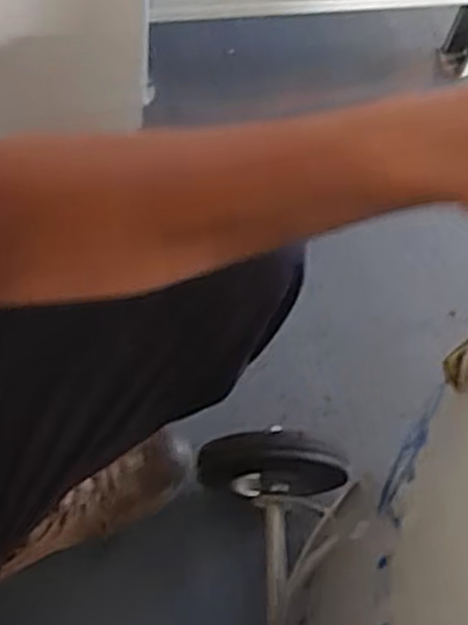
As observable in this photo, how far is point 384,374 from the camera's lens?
0.930 m

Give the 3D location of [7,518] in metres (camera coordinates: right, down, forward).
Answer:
(-0.144, 0.125, 0.514)

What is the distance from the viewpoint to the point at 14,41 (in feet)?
2.038

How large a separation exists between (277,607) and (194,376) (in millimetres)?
317

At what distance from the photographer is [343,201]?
27.1 cm

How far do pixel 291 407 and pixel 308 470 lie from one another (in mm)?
177

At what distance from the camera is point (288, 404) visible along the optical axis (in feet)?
3.098

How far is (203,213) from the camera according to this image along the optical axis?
300 millimetres

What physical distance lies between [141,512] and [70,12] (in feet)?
1.681

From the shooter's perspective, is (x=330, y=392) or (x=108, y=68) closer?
(x=108, y=68)

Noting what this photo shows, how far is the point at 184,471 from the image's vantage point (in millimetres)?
850

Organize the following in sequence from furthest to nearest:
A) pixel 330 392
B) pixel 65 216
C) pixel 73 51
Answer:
pixel 330 392
pixel 73 51
pixel 65 216

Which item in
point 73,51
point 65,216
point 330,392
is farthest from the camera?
point 330,392

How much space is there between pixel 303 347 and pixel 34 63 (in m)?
0.492

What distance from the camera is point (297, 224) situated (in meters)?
0.291

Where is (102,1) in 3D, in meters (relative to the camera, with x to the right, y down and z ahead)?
(-0.113, -0.263, 0.595)

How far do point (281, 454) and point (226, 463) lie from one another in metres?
0.057

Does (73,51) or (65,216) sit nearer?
(65,216)

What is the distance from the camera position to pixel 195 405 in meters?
0.562

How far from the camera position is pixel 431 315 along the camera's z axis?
0.933 metres

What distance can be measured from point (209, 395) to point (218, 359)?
0.034 meters

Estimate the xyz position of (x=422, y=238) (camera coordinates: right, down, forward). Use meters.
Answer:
(0.242, -0.097, 0.953)
